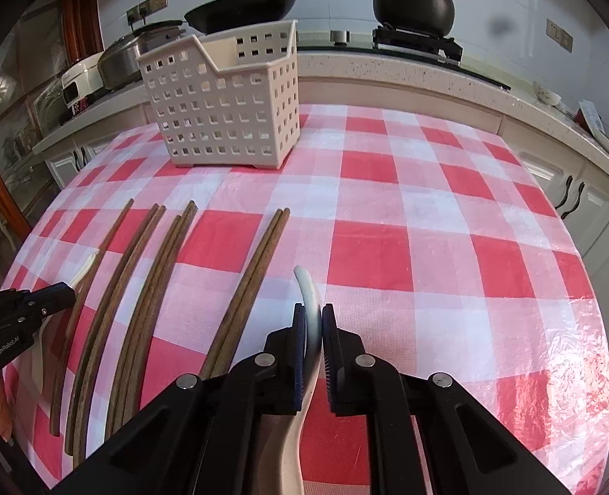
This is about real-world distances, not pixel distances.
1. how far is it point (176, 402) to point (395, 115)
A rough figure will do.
42 centimeters
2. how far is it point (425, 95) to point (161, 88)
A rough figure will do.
37 centimeters
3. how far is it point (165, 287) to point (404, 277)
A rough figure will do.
16 centimeters
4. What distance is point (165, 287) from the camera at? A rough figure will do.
15 centimeters
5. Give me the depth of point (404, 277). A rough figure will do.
15 centimeters
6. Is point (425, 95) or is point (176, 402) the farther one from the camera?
point (425, 95)
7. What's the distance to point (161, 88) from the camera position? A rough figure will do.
18 centimeters
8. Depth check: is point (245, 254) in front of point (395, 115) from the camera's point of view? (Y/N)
Y
